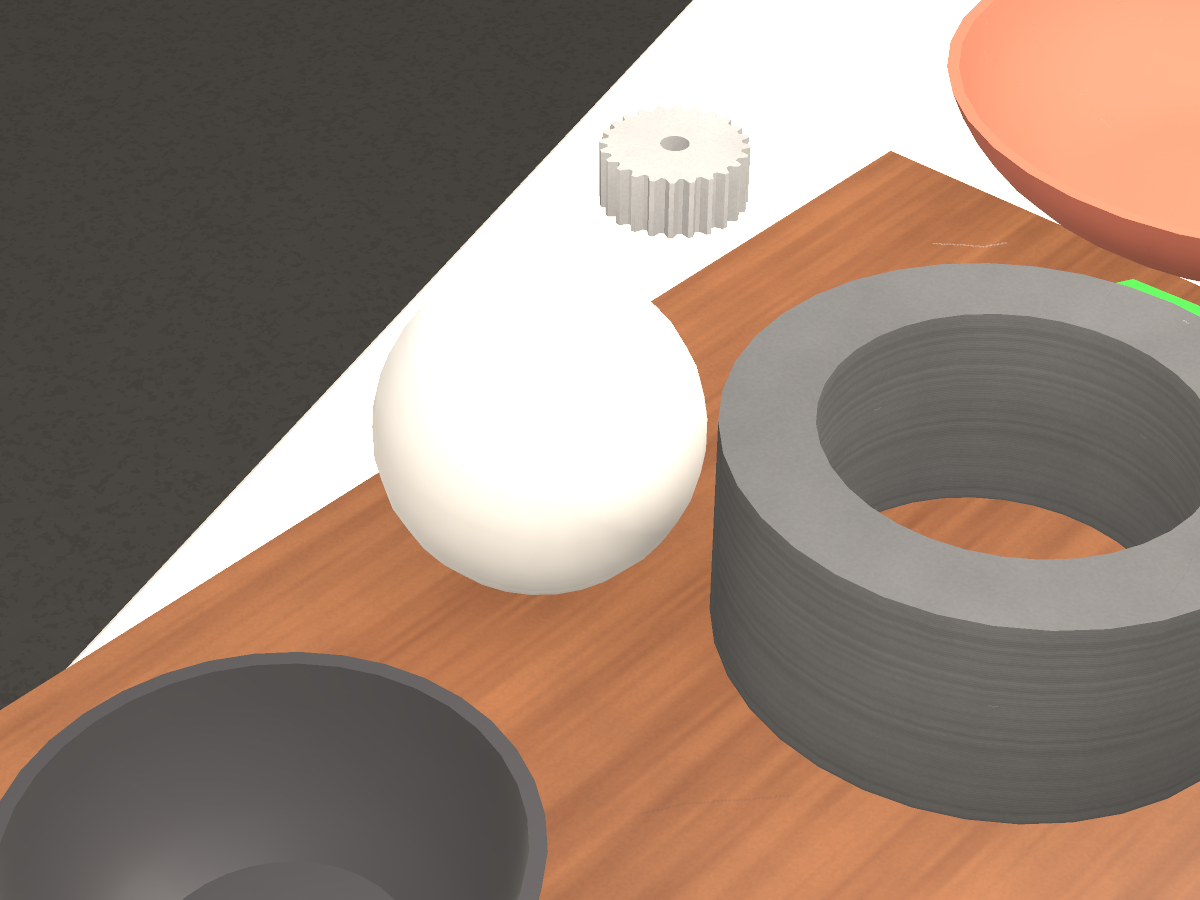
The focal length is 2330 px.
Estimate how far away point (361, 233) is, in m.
2.22
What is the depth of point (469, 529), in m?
0.44
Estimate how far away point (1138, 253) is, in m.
0.54
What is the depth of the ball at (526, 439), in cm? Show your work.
True size ~ 6.5 cm
Edges: (421, 545), (657, 309)
Size in the image = sqrt((657 - 421)**2 + (545 - 309)**2) = 334 px
Distance from the camera = focal length * true size / size in the image = 2330 * 6.5 / 334 = 45.3 cm
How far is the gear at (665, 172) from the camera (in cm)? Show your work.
True size ~ 3.7 cm
Edges: (599, 172), (748, 172)
Size in the image = 748 - 599 = 149 px
Distance from the camera = focal length * true size / size in the image = 2330 * 3.7 / 149 = 57.9 cm
